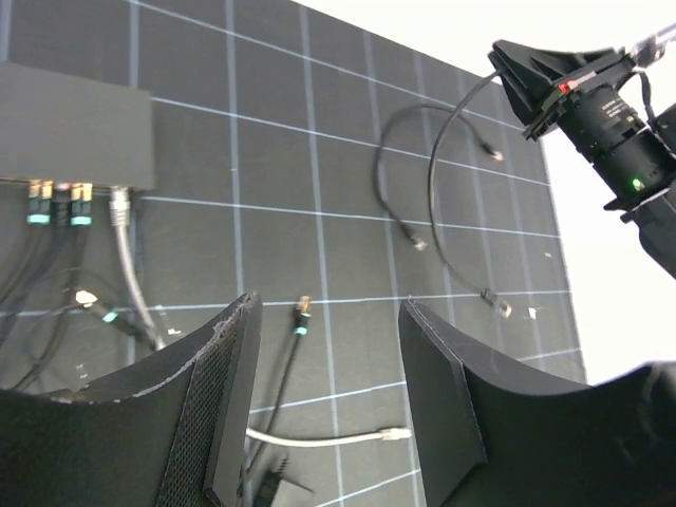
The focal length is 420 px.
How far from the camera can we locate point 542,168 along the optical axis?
83.4 cm

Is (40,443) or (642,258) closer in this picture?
(40,443)

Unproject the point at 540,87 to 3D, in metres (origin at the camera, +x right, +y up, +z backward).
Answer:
(0.198, 0.166, -0.403)

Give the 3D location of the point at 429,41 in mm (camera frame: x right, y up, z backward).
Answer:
(149, 353, -679)

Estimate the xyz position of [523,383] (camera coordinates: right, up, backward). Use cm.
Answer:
(3.2, -2.2, -7.2)

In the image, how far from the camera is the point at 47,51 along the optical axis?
378 mm

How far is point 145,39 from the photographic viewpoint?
1.415 feet

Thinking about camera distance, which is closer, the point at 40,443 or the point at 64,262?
the point at 40,443

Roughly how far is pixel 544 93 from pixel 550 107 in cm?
1.5

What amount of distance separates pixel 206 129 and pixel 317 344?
0.268 metres

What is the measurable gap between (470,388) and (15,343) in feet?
1.233

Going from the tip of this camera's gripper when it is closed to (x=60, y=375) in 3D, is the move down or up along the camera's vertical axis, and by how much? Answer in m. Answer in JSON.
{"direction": "down", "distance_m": 0.080}

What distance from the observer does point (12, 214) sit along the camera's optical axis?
1.110 ft

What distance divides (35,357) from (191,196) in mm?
195

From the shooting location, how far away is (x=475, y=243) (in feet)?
2.184

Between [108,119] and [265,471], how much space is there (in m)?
0.366

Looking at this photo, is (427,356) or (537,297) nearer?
(427,356)

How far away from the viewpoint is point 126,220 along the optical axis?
0.372 metres

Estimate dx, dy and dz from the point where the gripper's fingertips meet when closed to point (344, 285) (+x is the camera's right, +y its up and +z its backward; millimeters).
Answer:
(10, -18, -359)

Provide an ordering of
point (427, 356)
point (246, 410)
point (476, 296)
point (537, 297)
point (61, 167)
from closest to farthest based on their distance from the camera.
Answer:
point (427, 356) < point (246, 410) < point (61, 167) < point (476, 296) < point (537, 297)

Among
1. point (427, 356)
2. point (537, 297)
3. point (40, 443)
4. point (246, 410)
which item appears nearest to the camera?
point (40, 443)

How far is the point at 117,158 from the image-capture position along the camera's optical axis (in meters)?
0.369

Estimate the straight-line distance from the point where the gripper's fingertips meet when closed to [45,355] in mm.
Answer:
304

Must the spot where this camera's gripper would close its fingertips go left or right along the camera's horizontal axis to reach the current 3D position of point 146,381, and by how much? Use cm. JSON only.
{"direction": "left", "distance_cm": 3.2}

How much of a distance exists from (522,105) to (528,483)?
449 mm

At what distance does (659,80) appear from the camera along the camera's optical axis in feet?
2.366

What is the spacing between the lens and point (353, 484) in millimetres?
461
